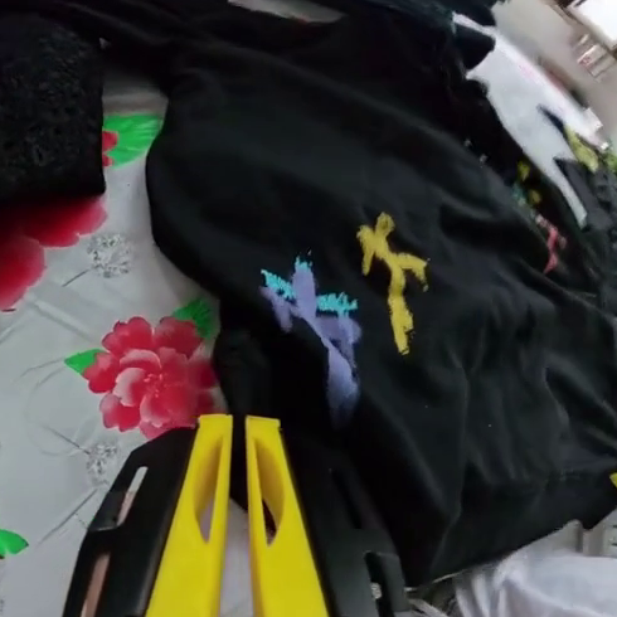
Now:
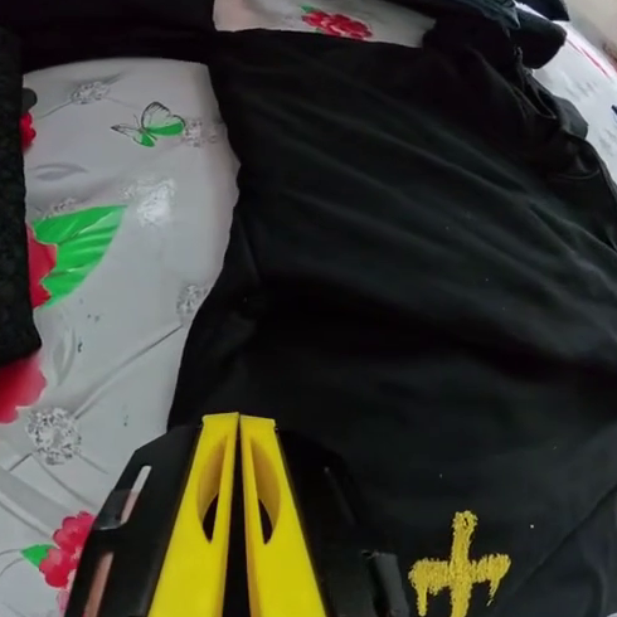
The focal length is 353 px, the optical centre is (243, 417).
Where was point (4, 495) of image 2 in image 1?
[53, 307]
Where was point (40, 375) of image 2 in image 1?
[102, 211]
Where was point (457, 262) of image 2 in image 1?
[410, 171]
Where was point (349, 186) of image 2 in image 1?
[334, 119]
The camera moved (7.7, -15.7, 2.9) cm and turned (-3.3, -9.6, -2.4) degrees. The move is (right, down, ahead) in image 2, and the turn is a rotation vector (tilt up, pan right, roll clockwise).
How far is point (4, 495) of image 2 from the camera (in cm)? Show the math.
Same point in image 1: (53, 307)
Lens distortion: too large to triangulate
Depth by eye: about 21.9 cm
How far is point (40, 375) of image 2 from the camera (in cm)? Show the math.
Same point in image 1: (102, 211)
Lens distortion: too large to triangulate
Depth by eye: about 22.5 cm
